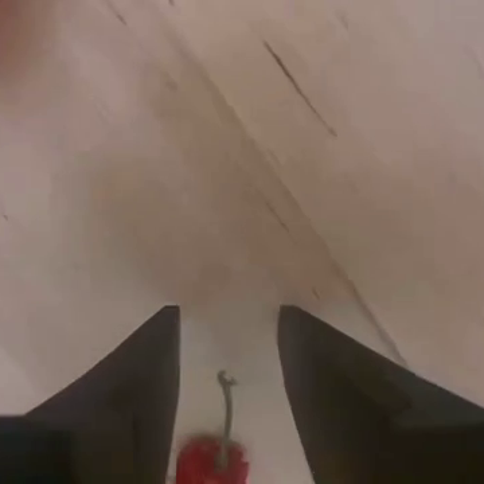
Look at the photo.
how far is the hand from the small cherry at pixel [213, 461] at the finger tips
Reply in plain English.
Straight-line range from the fingertips to the small cherry at pixel [213, 461]: 4.9 cm.
